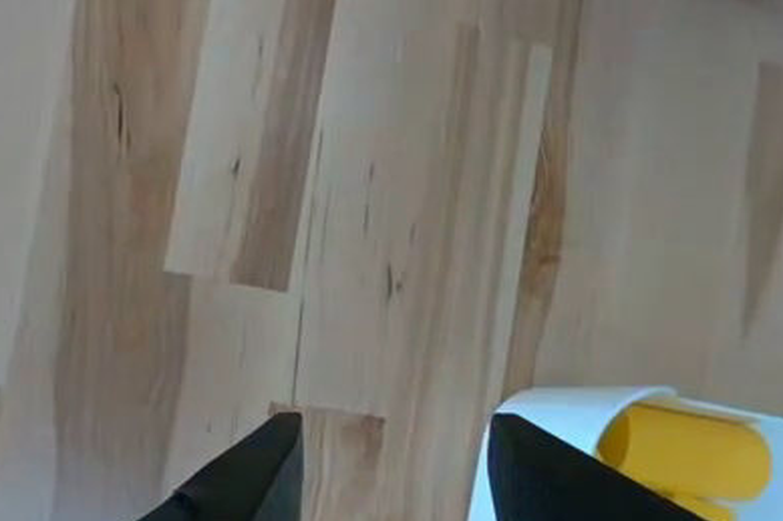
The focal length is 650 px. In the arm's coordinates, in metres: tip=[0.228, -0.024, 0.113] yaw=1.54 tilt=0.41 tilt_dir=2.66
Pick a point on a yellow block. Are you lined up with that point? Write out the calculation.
Yellow block: pixel (685, 451)
Spot straight below the gripper: (308, 394)
Offset right in the picture ≈ 0.132 m
Offset up in the picture ≈ -0.021 m
Picture right, in the arm's axes = (cos(yaw), sin(yaw)) = (cos(1.54), sin(1.54)) = (0.031, 1.000)
Picture up, in the arm's axes = (-sin(yaw), cos(yaw)) = (-1.000, 0.031)
Move = offset right × picture right + offset up × picture up = 0.132 × (0.031, 1.000) + (-0.021) × (-1.000, 0.031) = (0.025, 0.131) m
Goal = tip + move = (0.228, -0.024) + (0.025, 0.131) = (0.253, 0.107) m
Length of the move = √(0.025² + 0.131²) = 0.133 m
Lined up (within 0.02 m)? 0.133 ≥ 0.02, so no
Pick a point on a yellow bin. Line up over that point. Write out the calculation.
Yellow bin: pixel (584, 413)
Spot straight below the gripper: (308, 394)
Offset right in the picture ≈ 0.071 m
Offset up in the picture ≈ -0.003 m
Picture right, in the arm's axes = (cos(yaw), sin(yaw)) = (cos(1.54), sin(1.54)) = (0.031, 1.000)
Picture up, in the arm's axes = (-sin(yaw), cos(yaw)) = (-1.000, 0.031)
Move = offset right × picture right + offset up × picture up = 0.071 × (0.031, 1.000) + (-0.003) × (-1.000, 0.031) = (0.005, 0.071) m
Goal = tip + move = (0.228, -0.024) + (0.005, 0.071) = (0.233, 0.047) m
Length of the move = √(0.005² + 0.071²) = 0.071 m
Lined up already (within 0.02 m)? 0.071 ≥ 0.02, so no
